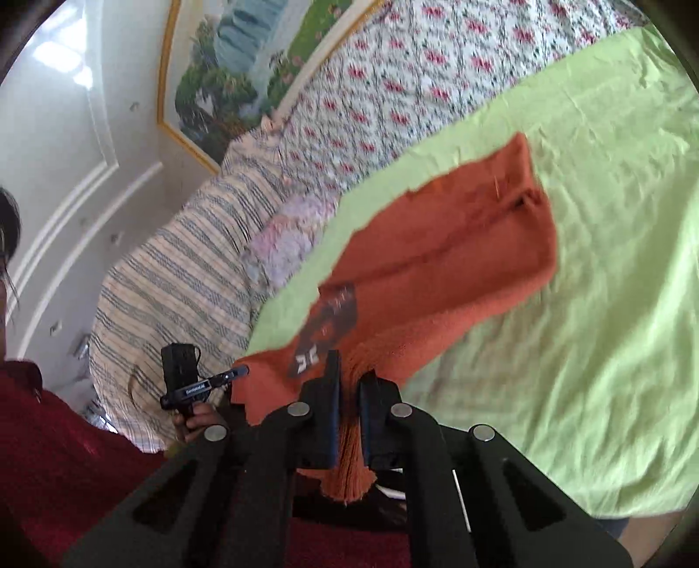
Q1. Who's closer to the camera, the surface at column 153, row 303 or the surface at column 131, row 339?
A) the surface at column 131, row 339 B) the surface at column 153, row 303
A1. A

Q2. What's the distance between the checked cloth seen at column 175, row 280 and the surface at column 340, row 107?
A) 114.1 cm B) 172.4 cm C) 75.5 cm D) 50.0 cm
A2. C

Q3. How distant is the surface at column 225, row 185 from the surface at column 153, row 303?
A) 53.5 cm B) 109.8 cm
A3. A

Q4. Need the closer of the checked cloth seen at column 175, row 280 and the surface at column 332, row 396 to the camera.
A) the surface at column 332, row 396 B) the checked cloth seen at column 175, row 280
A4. A

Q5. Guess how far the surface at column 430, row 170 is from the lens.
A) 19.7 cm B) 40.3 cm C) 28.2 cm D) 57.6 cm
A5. D

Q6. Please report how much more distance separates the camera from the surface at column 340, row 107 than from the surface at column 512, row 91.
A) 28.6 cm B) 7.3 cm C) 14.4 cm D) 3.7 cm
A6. A

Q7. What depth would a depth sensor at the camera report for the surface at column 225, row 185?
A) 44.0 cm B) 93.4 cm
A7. B

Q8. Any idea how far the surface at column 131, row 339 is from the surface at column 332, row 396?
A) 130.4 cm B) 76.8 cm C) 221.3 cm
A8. B

